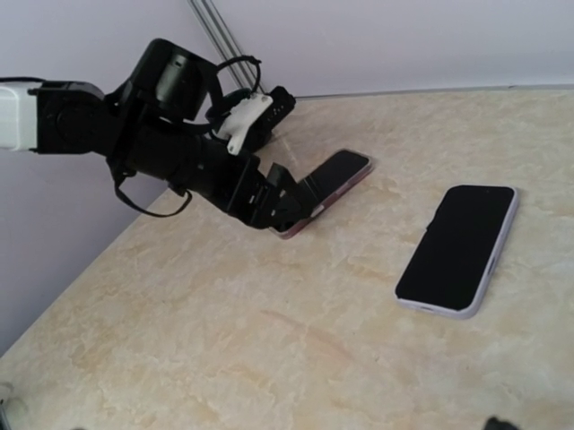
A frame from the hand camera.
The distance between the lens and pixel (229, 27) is 87.8 cm.
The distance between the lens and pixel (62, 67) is 70.7 cm.
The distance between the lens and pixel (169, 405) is 41.9 cm.
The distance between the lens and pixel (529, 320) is 31.4 cm.
